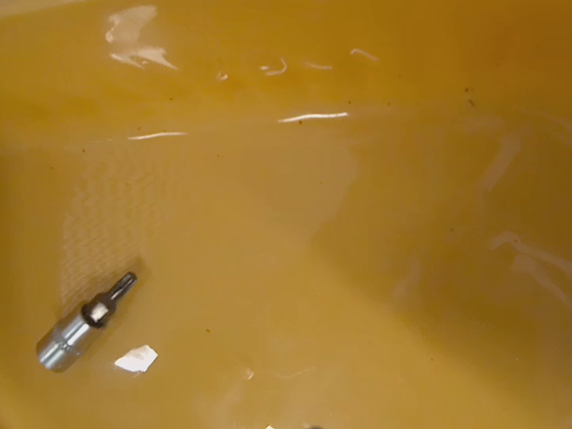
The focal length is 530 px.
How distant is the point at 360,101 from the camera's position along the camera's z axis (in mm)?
138

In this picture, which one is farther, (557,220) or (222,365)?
(222,365)

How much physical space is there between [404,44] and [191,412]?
113mm

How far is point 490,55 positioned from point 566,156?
0.03m

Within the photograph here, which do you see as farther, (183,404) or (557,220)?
(183,404)

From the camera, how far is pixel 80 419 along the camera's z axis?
167 mm

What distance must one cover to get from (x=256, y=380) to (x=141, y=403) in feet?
0.12

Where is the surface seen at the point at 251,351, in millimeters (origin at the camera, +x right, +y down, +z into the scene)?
(-10, 37, 154)

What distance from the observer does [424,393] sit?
0.14 meters

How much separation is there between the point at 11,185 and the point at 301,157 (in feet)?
0.31

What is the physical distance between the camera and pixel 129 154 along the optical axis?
155 millimetres

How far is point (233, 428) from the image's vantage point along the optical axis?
6.19 inches

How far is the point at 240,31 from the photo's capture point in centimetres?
11.0

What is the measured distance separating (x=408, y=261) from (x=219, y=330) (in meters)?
0.06

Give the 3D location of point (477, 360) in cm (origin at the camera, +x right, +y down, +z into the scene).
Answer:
(4.9, 3.5, 14.1)

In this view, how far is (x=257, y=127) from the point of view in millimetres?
145

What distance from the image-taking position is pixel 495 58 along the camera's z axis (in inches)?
4.74

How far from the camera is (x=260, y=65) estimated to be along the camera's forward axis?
0.13 meters

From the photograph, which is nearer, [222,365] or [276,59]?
[276,59]

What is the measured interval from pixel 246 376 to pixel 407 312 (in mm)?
49

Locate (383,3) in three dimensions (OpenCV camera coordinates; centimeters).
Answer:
(1.8, -3.6, 9.8)
